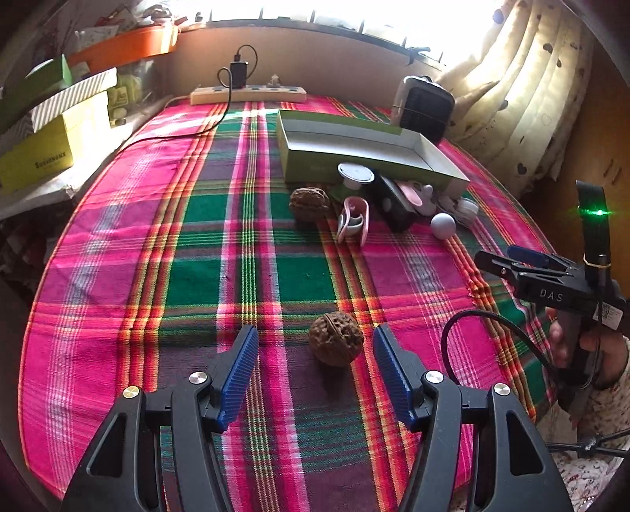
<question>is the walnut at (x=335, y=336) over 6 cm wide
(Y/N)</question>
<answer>N</answer>
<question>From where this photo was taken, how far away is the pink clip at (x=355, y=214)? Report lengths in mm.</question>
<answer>around 201 mm</answer>
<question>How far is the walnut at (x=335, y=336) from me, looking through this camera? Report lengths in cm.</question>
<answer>around 11.8 cm</answer>
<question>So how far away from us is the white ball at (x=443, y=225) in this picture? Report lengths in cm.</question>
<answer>around 20.9 cm</answer>
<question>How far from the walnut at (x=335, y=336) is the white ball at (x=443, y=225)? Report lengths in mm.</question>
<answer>around 164 mm</answer>
